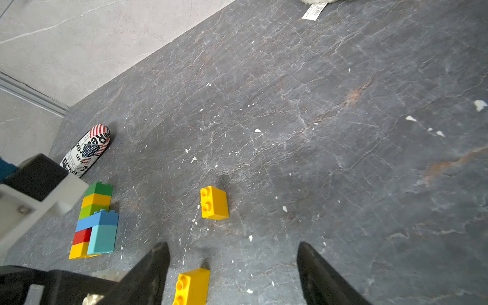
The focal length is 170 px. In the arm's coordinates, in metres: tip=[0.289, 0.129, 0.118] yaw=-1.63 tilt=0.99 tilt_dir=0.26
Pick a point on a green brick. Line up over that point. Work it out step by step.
Green brick: pixel (100, 188)
Spot straight below the gripper: (279, 246)
Offset right in the image ≈ -0.321 m
Offset up in the image ≈ 0.084 m
Image right, in the arm's axes = (cos(yaw), sin(yaw)) = (cos(-1.63), sin(-1.63)) = (-0.059, -0.998)
Image up, in the arm's axes = (-sin(yaw), cos(yaw)) = (0.998, -0.059)
Move = offset right * image right + offset up * image up = -0.321 * (-0.059, -0.998) + 0.084 * (0.998, -0.059) = (0.103, 0.315) m
Target = tip + move = (0.289, 0.129) + (0.103, 0.315) = (0.392, 0.444) m
Distance to move = sqrt(0.103^2 + 0.315^2) = 0.331 m
Lined up already (within 0.02 m)? 0.331 >= 0.02, so no
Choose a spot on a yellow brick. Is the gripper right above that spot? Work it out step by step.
Yellow brick: pixel (214, 197)
Spot straight below the gripper: (279, 246)
Offset right in the image ≈ -0.063 m
Offset up in the image ≈ 0.047 m
Image right, in the arm's axes = (cos(yaw), sin(yaw)) = (cos(-1.63), sin(-1.63)) = (-0.059, -0.998)
Image up, in the arm's axes = (-sin(yaw), cos(yaw)) = (0.998, -0.059)
Move = offset right * image right + offset up * image up = -0.063 * (-0.059, -0.998) + 0.047 * (0.998, -0.059) = (0.051, 0.060) m
Target = tip + move = (0.289, 0.129) + (0.051, 0.060) = (0.340, 0.189) m
Distance to move = sqrt(0.051^2 + 0.060^2) = 0.079 m
Lined up (within 0.02 m)? 0.079 >= 0.02, so no
